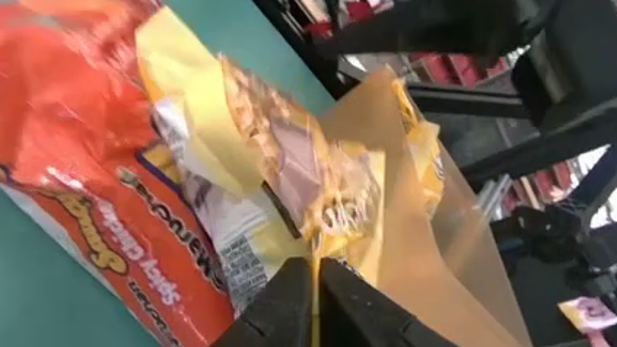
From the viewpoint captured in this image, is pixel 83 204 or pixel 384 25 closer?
pixel 83 204

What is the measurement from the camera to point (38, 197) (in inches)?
4.73

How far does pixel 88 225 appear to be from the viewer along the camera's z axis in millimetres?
127

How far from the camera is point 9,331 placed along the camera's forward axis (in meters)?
0.11

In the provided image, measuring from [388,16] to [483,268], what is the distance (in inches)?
14.76

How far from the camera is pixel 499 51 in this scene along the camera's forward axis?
19.8 cm

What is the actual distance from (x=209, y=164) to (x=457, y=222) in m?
0.45

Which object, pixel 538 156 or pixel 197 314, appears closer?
pixel 197 314

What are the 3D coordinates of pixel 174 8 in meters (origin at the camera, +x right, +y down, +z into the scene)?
(-0.072, -0.088, 0.250)

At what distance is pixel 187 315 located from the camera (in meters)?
0.13

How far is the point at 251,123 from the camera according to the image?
12.9 centimetres

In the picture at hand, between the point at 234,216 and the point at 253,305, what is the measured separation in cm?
4.8

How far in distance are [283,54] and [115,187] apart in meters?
0.26

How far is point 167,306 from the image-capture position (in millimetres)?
132

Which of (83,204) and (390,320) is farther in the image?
(83,204)

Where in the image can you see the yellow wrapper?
(347, 207)

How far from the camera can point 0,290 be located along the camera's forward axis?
0.12m

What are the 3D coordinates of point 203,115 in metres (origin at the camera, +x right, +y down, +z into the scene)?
(-0.028, -0.015, 0.126)
